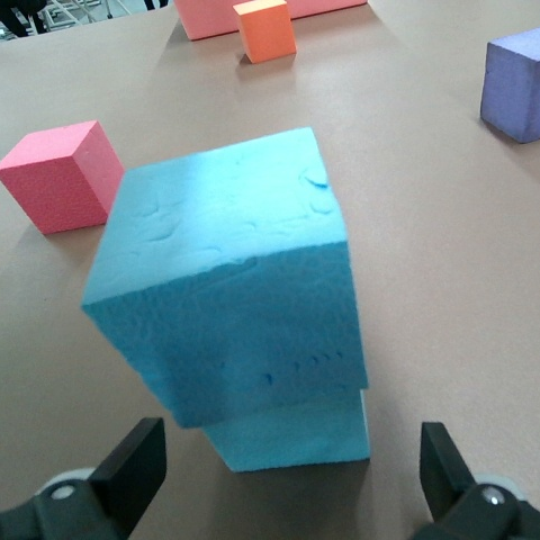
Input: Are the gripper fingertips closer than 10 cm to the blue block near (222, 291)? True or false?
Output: True.
